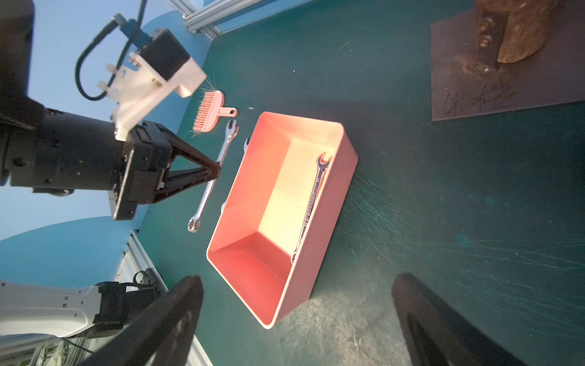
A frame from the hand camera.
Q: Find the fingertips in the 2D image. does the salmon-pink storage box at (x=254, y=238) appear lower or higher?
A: Higher
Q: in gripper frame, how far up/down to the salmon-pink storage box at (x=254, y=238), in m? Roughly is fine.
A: 0.17 m down
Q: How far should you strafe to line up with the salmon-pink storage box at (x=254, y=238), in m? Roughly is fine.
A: 0.07 m left
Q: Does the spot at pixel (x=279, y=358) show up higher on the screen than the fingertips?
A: No
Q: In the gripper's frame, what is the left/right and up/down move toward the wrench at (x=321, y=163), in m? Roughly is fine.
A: 0.05 m right / 0.04 m down
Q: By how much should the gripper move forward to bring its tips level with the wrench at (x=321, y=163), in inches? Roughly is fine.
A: Around 10 in
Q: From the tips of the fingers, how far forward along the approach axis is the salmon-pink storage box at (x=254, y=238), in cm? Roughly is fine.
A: Around 23 cm
